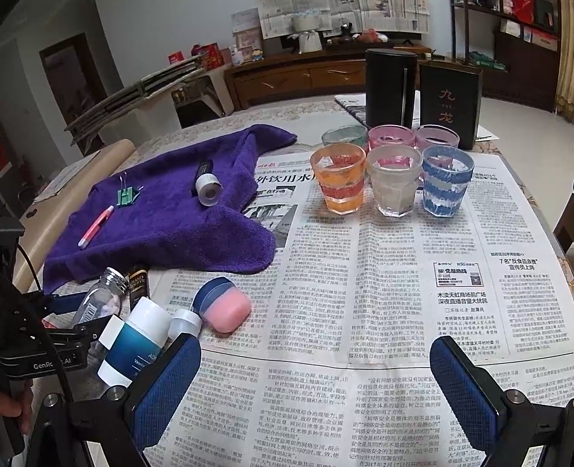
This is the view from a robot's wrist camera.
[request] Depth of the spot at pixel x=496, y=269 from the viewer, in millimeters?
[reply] Estimated at 163 millimeters.
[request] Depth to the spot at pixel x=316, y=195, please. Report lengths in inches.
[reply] The spot at pixel x=316, y=195 sits about 11 inches away.
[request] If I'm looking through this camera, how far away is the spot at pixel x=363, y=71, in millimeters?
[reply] 1684 millimeters or so.
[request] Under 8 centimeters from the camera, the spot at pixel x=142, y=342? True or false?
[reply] false
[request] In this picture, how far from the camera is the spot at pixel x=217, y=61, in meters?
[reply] It's roughly 1.91 meters from the lens.
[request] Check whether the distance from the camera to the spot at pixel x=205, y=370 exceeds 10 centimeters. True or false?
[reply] true
